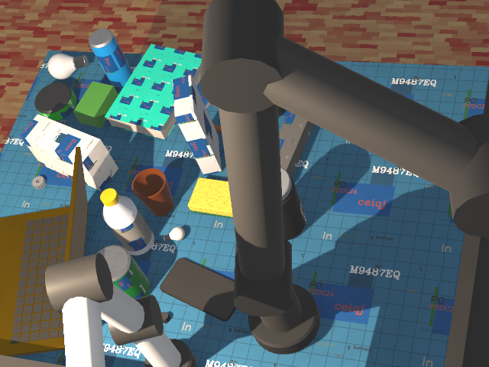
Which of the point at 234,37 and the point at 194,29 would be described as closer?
the point at 234,37

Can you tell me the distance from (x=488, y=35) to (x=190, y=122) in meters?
1.562

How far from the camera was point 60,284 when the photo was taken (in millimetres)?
1162

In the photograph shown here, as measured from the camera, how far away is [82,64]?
6.507 feet

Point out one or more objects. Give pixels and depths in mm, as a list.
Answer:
- box (196, 125): 1644 mm
- block (95, 104): 1892 mm

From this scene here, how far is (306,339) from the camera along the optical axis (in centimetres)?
150.2

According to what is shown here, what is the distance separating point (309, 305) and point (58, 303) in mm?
498

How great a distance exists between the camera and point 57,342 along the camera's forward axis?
1.630 m

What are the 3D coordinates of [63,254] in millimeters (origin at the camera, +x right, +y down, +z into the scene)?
(-343, 134, 1734)

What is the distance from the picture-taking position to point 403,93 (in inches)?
69.47

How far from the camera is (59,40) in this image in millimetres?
3364

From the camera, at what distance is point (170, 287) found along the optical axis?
164.0cm

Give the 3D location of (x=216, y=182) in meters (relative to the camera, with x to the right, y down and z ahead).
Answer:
(-0.053, -0.002, 1.725)

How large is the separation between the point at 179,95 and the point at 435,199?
495 mm

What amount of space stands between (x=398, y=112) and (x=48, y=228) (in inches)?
39.64

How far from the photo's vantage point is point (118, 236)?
165.9 cm

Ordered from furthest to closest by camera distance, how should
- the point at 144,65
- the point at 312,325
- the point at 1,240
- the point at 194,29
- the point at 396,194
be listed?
the point at 194,29
the point at 144,65
the point at 1,240
the point at 396,194
the point at 312,325

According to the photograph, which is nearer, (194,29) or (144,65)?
(144,65)
